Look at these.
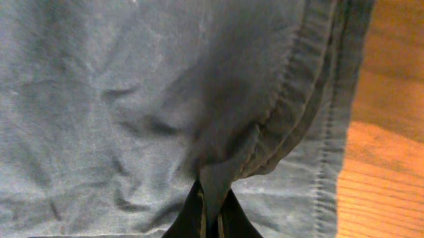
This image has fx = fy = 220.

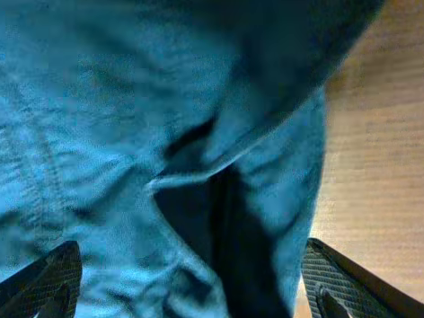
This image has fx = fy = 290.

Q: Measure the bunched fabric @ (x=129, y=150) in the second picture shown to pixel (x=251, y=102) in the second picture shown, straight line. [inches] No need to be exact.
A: 2 inches
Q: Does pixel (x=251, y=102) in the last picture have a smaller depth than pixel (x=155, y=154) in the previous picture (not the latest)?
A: yes
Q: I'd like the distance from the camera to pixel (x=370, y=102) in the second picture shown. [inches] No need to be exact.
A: 5 inches
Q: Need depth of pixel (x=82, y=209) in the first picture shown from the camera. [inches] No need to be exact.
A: 6 inches
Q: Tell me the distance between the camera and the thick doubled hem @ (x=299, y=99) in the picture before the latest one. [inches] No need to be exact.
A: 5 inches
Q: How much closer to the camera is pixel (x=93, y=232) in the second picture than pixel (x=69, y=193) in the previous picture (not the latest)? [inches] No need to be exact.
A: 1 inch
